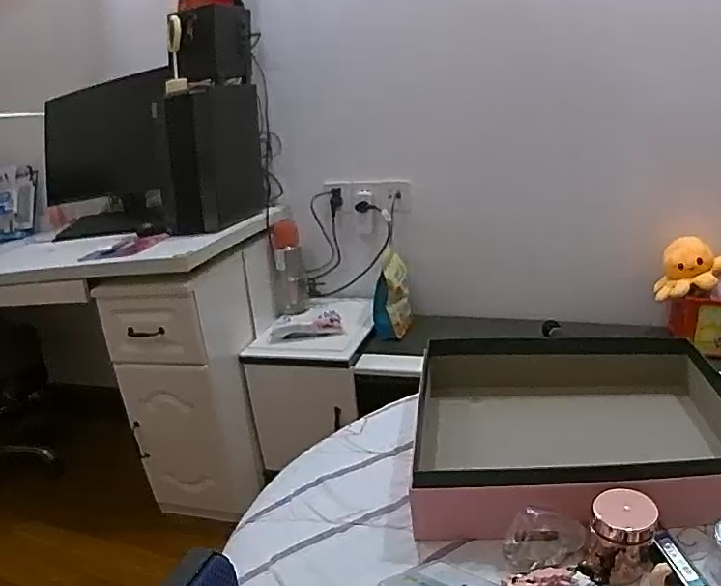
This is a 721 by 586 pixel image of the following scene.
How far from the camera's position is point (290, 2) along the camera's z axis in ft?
5.108

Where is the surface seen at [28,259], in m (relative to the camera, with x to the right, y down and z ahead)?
(-0.970, -0.127, 1.539)

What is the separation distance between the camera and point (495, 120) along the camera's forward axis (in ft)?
4.923

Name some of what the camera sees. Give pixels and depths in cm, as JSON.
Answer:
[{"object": "monitor", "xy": [105, 151], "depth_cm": 168.1}, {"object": "rose-gold jar", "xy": [623, 522], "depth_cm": 32.3}]

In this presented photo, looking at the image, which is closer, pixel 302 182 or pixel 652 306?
pixel 652 306

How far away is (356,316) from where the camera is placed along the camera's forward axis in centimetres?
161.1

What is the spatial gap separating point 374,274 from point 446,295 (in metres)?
0.212

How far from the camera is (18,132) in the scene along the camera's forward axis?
2.004m

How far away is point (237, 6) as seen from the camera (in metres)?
1.447

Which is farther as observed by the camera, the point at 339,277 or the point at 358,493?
the point at 339,277

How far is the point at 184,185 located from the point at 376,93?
0.561m

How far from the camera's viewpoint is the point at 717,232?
139.4 cm

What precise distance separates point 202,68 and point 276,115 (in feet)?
1.063

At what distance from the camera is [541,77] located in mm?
1430

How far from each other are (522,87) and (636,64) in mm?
306

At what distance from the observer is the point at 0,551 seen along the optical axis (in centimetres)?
140.5

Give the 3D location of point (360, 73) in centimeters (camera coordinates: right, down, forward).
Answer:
(-2.1, -60.4, 156.6)

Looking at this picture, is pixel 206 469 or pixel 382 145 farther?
pixel 382 145
